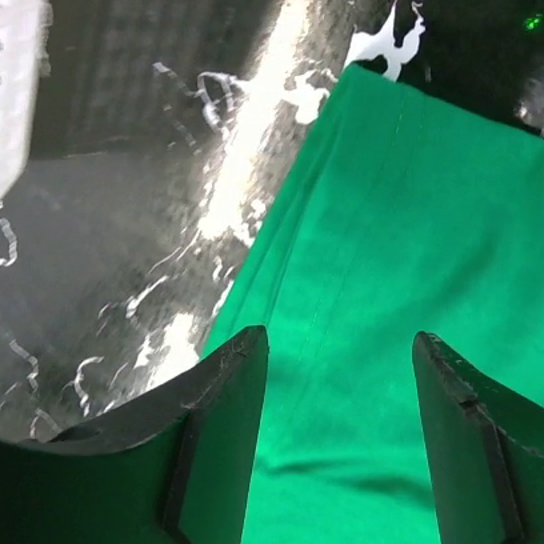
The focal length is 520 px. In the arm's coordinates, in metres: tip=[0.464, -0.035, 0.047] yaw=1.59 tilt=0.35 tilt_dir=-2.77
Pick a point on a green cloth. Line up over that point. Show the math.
Green cloth: pixel (427, 216)
Spot straight below the gripper: (353, 289)
Error right in the image ≈ 0.023 m
Error up in the image ≈ 0.028 m
Image right, in the arm's axes = (cos(yaw), sin(yaw)) = (cos(1.59), sin(1.59)) = (-0.019, 1.000)
Image up, in the arm's axes = (-sin(yaw), cos(yaw)) = (-1.000, -0.019)
Move = error right · image right + error up · image up = 0.023 · (-0.019, 1.000) + 0.028 · (-1.000, -0.019) = (-0.028, 0.022) m
New position = tip + move = (0.464, -0.035) + (-0.028, 0.022) = (0.436, -0.013) m
Length of the move = √((-0.028)² + 0.022²) = 0.036 m
Already lined up (within 0.02 m)? 0.036 ≥ 0.02, so no
